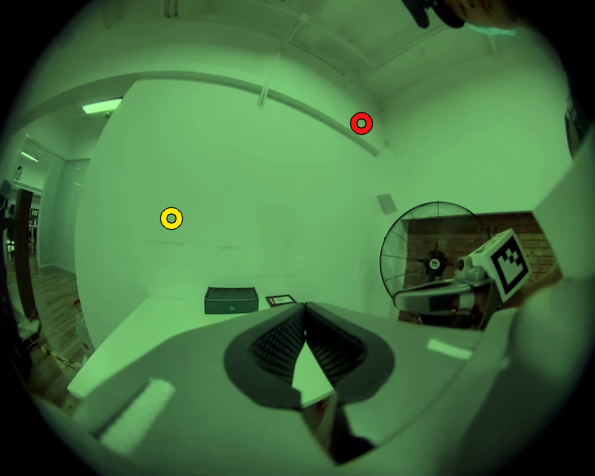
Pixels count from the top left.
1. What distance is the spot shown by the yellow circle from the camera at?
0.519 metres.
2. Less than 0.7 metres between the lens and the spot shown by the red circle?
Nope.
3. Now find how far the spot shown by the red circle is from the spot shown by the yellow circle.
1.717 metres.
